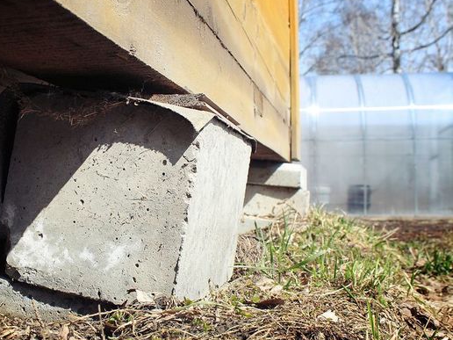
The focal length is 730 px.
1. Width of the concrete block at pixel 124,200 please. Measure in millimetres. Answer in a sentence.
Measured across, the concrete block at pixel 124,200 comes to 222 millimetres.
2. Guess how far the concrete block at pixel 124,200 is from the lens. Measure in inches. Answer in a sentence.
From where the picture was taken, the concrete block at pixel 124,200 is about 32.6 inches away.
